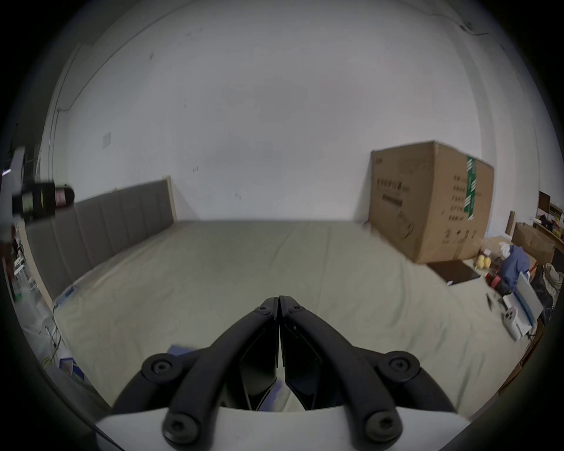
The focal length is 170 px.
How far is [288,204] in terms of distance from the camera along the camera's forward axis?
1.125 metres

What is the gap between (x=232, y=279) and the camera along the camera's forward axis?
20.26 inches

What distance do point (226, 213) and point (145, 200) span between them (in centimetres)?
60.6

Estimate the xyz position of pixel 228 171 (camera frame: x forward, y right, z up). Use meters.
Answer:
(1.090, -0.370, 0.380)

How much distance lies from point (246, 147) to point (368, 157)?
0.820 metres

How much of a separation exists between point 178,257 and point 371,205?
117.8 cm

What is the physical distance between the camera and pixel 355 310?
0.370 m

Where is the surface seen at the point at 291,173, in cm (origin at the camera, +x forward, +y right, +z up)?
(105.5, 6.0, 34.4)

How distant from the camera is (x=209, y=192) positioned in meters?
1.150

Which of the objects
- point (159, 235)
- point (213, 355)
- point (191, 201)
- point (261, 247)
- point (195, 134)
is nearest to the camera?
point (213, 355)

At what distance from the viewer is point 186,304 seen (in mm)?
390

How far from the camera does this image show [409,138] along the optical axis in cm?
84.9

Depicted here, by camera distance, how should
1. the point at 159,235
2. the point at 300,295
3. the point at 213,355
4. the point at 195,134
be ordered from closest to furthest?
1. the point at 213,355
2. the point at 300,295
3. the point at 159,235
4. the point at 195,134

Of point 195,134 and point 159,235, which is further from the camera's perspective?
point 195,134

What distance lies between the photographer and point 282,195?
3.635 ft

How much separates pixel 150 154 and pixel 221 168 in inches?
29.86

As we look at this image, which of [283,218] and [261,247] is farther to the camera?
[283,218]

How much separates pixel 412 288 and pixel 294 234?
0.615 meters

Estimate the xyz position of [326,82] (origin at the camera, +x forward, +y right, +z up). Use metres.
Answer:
(0.811, 0.292, 0.951)

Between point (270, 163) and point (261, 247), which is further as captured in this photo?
point (270, 163)

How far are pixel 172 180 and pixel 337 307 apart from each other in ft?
4.640

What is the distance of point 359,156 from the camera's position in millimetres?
964

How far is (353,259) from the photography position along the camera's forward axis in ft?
2.031
